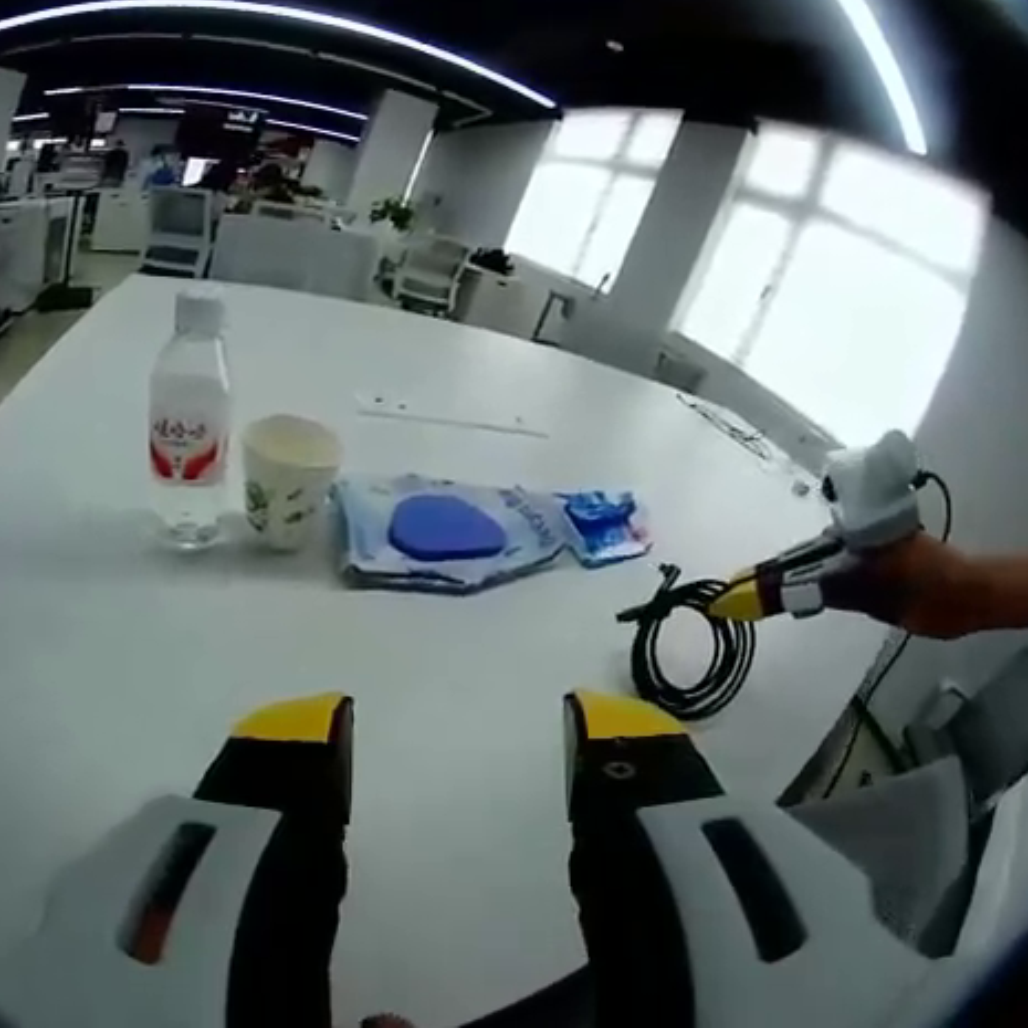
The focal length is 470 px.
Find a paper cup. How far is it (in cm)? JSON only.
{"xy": [292, 452], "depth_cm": 30.5}
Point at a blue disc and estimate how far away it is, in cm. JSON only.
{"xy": [434, 525], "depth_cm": 39.6}
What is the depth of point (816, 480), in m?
1.48
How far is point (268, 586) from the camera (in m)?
0.29
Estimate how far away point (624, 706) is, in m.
0.10
